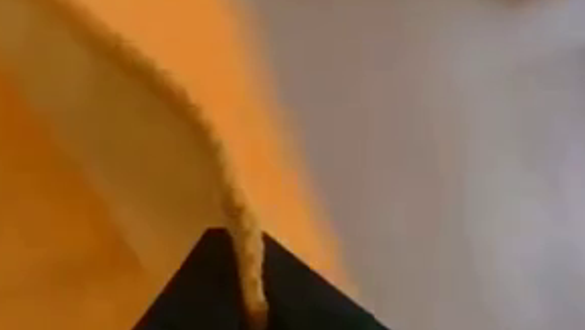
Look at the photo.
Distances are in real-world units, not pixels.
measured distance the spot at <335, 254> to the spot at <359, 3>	0.117 m
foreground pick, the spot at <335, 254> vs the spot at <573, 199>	the spot at <335, 254>
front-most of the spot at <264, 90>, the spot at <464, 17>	the spot at <264, 90>
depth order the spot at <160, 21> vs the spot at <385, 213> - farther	the spot at <385, 213>
